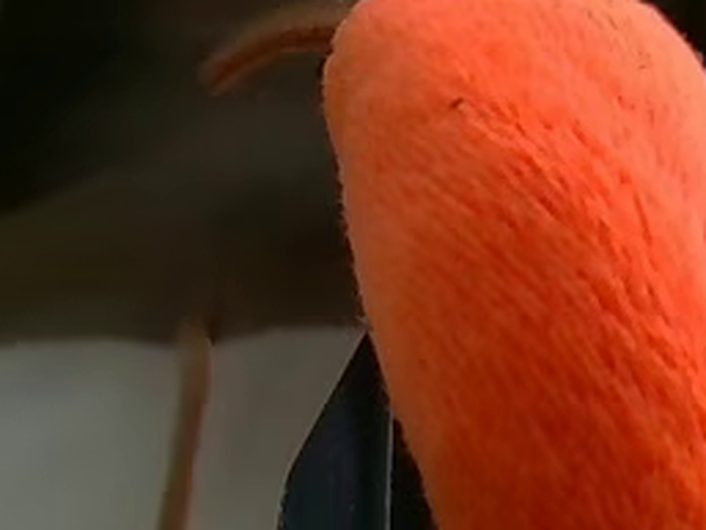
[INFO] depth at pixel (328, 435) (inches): 3.0
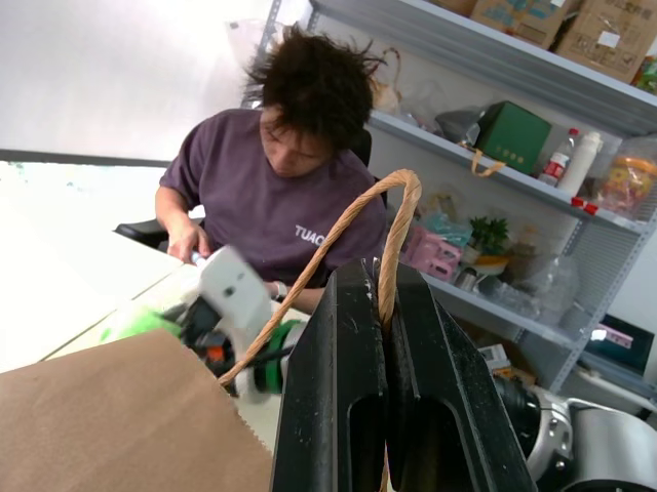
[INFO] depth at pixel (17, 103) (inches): 33.6
